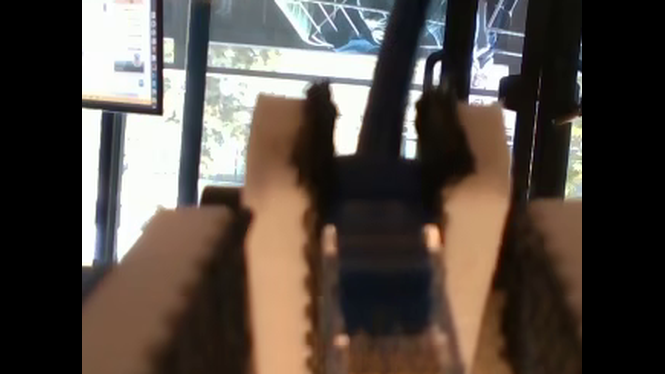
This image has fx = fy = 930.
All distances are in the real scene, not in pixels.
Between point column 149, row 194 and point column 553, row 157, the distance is 1.15 m.
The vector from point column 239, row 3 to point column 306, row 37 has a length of 0.21 m.
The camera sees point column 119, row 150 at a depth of 2.67 m.
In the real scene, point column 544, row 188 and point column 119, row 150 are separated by 1.19 m, point to point.
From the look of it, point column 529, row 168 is 2.49 m from the camera.
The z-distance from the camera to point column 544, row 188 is 2.50 m.
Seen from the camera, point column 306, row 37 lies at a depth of 2.82 m.
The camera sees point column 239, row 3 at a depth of 2.78 m.
